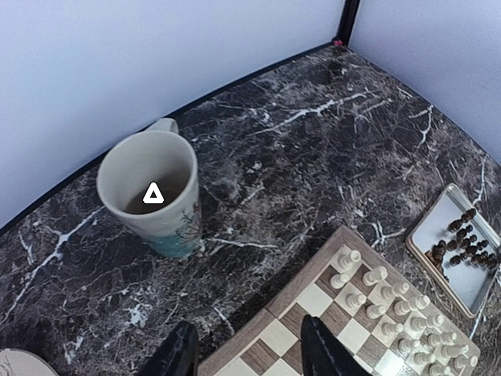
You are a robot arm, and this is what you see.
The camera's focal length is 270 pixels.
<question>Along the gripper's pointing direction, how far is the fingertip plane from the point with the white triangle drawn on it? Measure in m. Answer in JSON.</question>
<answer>{"result_m": 0.209}</answer>
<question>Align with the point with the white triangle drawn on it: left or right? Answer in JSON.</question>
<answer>{"result": "left"}</answer>
